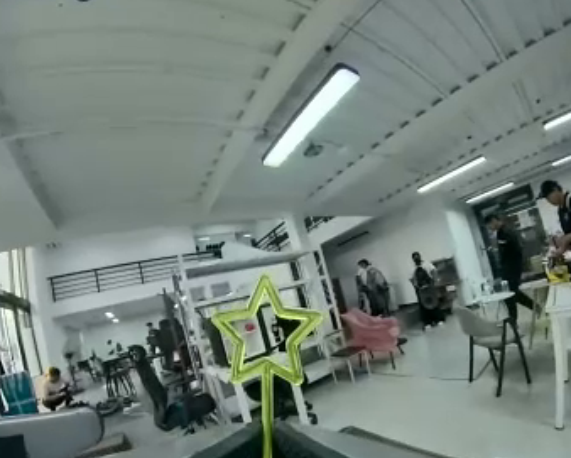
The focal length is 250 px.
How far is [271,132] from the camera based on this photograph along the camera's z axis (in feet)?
8.540

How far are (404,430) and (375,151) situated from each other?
314.3 centimetres

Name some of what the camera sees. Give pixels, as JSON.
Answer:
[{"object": "star stick", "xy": [266, 379]}]

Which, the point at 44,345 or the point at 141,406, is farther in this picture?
the point at 44,345

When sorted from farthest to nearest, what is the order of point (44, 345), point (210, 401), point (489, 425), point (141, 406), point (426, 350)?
1. point (44, 345)
2. point (426, 350)
3. point (141, 406)
4. point (210, 401)
5. point (489, 425)

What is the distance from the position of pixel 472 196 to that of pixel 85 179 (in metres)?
6.745

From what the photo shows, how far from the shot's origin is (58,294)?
225.34 inches

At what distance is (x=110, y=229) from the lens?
2817 mm

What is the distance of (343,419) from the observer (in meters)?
1.778

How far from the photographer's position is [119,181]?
244.5 cm

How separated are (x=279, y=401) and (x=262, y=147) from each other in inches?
103.06

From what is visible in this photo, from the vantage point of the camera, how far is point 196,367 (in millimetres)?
2524

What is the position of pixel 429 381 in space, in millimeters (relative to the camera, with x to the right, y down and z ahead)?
(1518, 1453, 2089)

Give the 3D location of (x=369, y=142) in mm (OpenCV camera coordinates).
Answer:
(1036, -1106, 3218)

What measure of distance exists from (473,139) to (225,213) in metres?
3.895

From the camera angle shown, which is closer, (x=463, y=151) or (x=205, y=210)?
(x=205, y=210)

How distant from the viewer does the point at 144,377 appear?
171.4cm

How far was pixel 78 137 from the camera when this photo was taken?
5.691 ft
